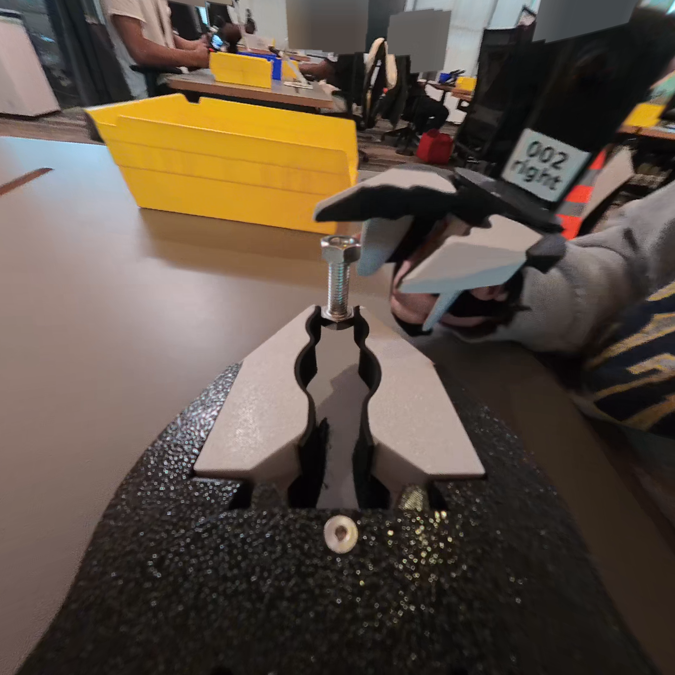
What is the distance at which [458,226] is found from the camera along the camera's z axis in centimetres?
17.8

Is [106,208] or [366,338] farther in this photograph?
[106,208]

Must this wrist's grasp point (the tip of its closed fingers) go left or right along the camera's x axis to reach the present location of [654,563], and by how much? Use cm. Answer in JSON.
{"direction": "right", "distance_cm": 17.1}

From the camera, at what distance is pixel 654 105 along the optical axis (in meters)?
1.617

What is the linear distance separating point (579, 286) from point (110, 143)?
0.497 metres

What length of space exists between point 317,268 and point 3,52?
4.645 metres

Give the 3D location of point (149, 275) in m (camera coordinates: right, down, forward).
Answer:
(-0.185, -0.061, 0.279)

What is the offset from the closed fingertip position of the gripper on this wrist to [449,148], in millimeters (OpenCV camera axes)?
(1368, -2289, 3308)

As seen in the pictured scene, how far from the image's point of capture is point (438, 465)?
65 mm

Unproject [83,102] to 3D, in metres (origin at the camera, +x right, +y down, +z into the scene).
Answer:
(-1.323, -1.222, 1.473)

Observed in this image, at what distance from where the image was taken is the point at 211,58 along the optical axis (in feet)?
4.334

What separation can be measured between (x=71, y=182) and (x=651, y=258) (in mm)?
687

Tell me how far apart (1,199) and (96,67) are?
168.5cm

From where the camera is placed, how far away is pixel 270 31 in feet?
15.206

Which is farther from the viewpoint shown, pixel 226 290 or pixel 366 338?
pixel 226 290

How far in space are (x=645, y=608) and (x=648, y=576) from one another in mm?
17

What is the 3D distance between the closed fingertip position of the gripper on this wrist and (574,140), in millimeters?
162

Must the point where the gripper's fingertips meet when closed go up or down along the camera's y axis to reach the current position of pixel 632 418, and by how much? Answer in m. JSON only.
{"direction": "down", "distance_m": 0.068}

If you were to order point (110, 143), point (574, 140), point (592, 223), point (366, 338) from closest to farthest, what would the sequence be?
point (366, 338) < point (574, 140) < point (110, 143) < point (592, 223)

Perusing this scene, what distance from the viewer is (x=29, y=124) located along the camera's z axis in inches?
110.81

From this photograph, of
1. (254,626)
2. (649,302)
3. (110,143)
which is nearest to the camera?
(254,626)

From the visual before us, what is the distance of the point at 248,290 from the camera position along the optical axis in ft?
0.919

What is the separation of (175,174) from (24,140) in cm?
44.5

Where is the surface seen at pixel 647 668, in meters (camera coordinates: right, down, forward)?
(0.044, 0.047, 0.040)

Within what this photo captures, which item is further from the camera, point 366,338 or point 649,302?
point 649,302

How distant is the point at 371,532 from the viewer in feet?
0.163

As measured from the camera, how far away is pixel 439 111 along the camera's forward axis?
3.679 metres
